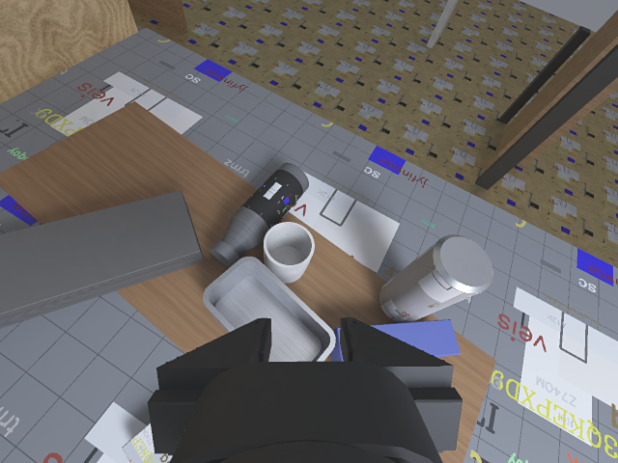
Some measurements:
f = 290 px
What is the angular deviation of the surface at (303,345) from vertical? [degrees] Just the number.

90

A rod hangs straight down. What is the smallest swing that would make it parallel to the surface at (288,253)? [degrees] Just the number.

90

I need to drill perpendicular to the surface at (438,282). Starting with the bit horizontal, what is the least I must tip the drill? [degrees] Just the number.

1

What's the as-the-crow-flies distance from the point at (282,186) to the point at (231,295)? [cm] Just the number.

14

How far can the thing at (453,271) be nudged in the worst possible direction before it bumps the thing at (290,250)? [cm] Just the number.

9

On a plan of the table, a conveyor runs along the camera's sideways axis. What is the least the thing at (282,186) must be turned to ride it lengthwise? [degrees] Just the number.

57

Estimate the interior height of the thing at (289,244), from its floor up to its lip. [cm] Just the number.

5

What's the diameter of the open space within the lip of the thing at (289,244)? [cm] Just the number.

5

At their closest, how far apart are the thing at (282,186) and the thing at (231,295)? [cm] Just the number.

1

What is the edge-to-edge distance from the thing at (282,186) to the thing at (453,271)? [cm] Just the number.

15

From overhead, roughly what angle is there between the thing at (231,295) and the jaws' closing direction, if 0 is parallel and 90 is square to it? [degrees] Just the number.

42

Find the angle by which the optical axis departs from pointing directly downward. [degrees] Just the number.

30

